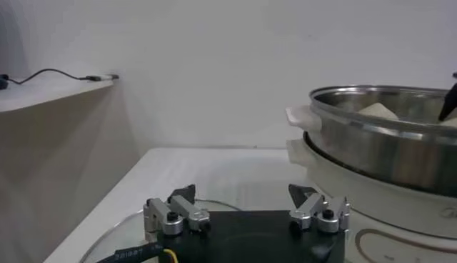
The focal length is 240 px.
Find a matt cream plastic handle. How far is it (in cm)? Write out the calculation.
Position in the image: (303, 118)
Endpoints: (288, 121), (319, 117)
Apparent span = √((319 - 288)² + (121 - 117)²) = 31 px
Real span ≈ 4.3 cm
Distance = focal length · real span / apparent span = 240 · 4.3 / 31 = 33.3 cm
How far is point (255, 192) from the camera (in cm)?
50.5
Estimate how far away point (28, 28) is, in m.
0.651
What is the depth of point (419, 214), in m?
0.252
